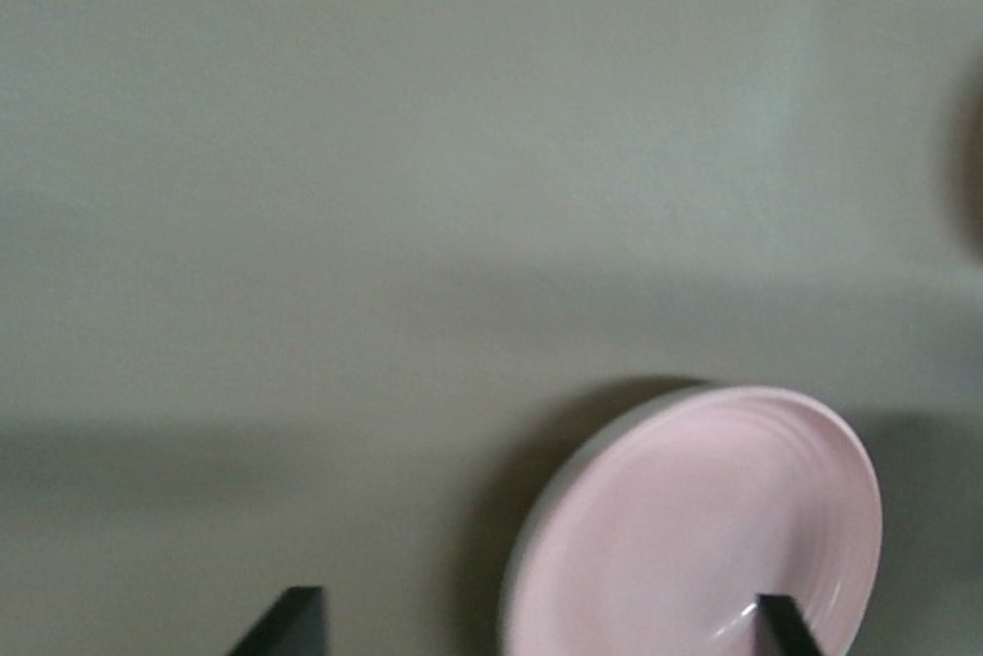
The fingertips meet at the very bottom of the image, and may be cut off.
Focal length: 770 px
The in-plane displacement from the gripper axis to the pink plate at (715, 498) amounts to 3 inches to the right and 1 inch down.
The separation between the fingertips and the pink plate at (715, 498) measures 8 inches.
